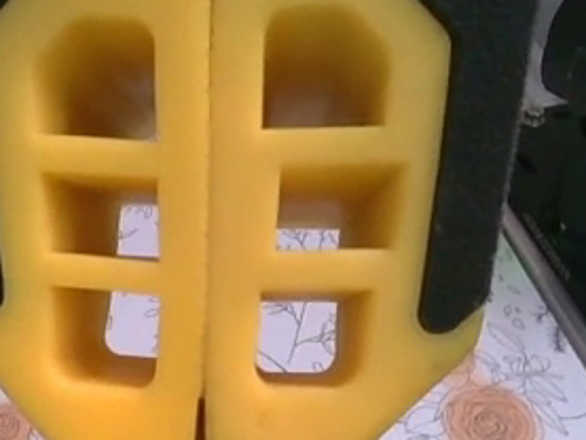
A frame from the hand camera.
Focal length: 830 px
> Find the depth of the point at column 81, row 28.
About 7.2 cm.
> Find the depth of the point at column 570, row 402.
About 36.7 cm.
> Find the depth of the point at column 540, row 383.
About 37.5 cm.
